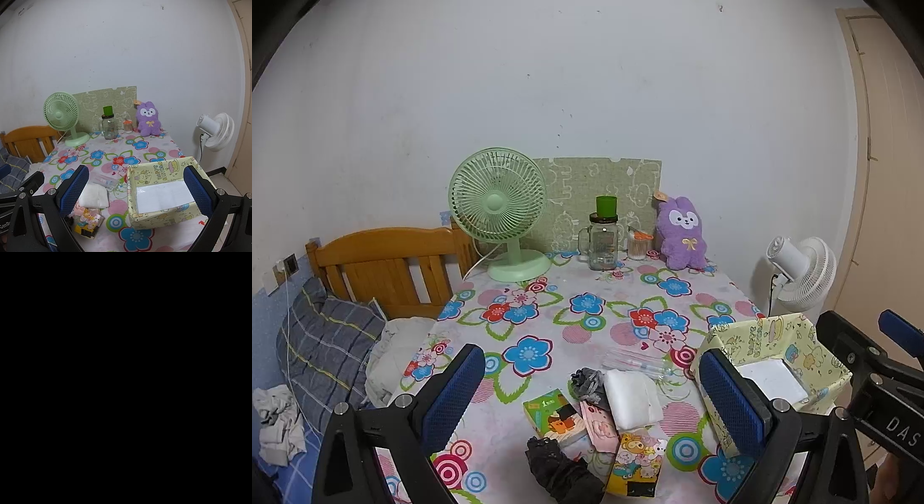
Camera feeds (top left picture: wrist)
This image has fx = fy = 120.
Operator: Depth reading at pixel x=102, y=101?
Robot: approx. 759 millimetres
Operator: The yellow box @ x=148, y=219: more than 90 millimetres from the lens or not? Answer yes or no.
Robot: yes
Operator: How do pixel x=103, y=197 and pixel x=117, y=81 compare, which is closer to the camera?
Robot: pixel x=103, y=197
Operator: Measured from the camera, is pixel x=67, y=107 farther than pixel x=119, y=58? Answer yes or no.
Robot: no
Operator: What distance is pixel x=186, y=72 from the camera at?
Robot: approx. 688 millimetres
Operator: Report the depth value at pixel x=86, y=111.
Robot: approx. 778 millimetres
